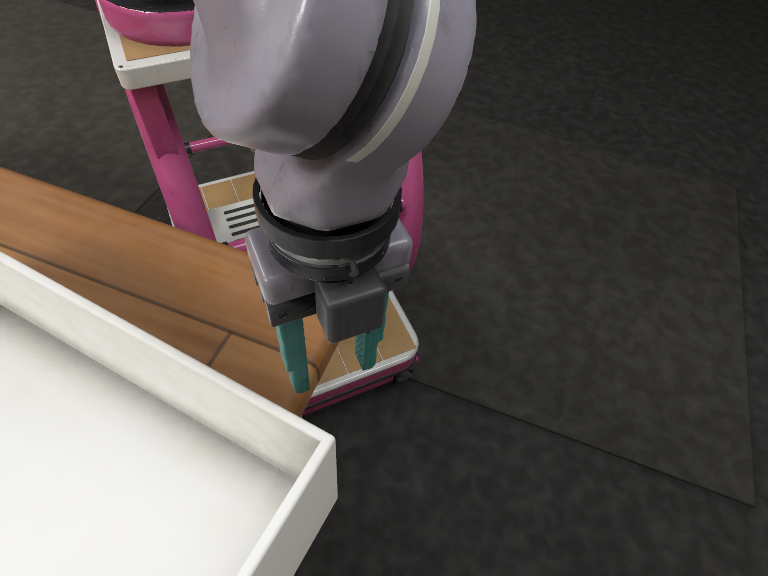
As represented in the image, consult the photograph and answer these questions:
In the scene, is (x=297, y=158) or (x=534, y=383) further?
(x=534, y=383)

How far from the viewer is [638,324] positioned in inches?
63.47

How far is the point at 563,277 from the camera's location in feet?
5.61

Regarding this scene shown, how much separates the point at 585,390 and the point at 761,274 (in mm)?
873

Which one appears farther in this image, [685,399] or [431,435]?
[685,399]

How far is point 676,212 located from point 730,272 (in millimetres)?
297

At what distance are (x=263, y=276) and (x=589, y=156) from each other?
6.974 feet

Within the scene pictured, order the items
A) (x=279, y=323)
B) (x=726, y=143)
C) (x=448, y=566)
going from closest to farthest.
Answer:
(x=279, y=323) < (x=448, y=566) < (x=726, y=143)

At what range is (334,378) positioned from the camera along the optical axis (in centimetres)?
123.6

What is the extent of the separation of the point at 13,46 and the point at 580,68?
2.64 metres

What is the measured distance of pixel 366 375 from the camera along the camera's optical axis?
4.112 feet

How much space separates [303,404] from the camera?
0.52 metres

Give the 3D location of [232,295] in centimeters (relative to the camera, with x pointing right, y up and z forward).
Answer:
(-16.7, -0.8, 56.9)

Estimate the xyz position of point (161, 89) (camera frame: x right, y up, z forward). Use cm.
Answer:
(-28.5, 25.4, 66.3)

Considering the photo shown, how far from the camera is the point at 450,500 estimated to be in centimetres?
127.3

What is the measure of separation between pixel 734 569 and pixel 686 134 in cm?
176.6

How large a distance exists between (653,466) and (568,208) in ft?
3.11

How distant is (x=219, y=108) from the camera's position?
17.2 cm

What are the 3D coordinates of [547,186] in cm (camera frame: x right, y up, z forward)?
(62.5, 38.8, 197.9)

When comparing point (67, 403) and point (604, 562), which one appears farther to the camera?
point (604, 562)

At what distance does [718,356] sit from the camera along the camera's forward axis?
1559mm

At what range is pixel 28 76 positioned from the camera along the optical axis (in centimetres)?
220.4

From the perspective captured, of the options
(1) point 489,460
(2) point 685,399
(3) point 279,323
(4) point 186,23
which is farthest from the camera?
(2) point 685,399
